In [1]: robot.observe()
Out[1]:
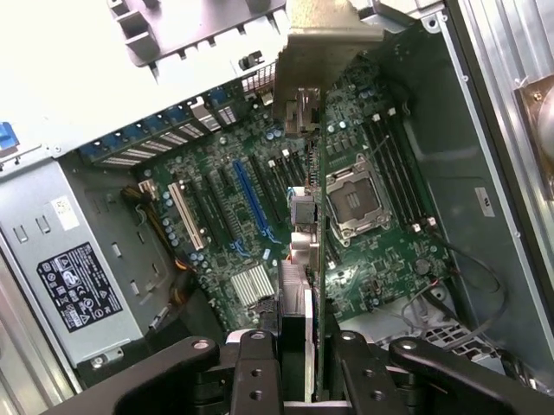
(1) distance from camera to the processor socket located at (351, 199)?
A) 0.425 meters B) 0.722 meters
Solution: A
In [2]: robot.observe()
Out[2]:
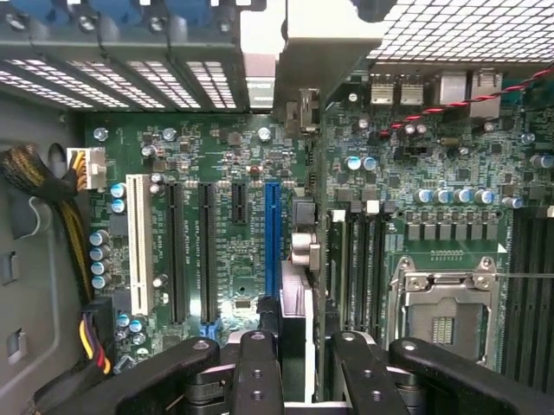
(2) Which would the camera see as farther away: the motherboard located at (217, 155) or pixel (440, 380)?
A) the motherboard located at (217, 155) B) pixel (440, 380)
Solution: A
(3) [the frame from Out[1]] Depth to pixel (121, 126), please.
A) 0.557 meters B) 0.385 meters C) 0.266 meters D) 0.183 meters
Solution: C
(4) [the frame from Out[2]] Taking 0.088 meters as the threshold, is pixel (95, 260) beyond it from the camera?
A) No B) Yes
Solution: B
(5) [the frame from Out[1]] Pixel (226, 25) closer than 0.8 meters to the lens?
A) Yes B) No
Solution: A
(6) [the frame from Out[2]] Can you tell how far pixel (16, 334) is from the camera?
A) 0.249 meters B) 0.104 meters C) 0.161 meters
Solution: C
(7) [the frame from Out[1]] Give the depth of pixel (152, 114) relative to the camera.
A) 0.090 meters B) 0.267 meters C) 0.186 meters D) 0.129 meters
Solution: B
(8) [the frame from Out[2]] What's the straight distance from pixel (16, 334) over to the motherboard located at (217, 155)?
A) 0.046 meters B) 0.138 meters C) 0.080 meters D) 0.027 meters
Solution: B
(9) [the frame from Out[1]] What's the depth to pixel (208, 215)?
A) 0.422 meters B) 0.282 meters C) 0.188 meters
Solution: A
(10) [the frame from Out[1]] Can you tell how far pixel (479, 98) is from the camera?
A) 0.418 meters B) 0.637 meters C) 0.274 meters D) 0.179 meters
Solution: C
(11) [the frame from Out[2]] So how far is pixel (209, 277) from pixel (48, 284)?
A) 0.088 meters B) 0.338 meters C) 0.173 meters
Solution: A
